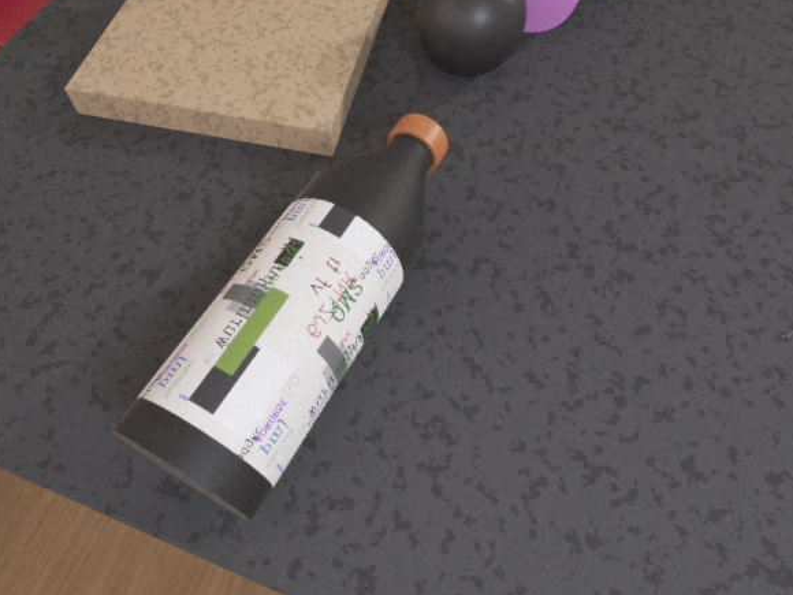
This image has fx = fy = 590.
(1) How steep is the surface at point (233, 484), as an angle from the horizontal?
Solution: 53°
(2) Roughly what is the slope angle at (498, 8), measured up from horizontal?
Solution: 50°
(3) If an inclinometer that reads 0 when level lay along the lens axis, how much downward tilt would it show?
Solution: 60°
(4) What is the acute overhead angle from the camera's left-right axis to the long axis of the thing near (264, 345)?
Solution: 62°
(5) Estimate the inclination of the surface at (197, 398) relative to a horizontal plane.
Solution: 1°
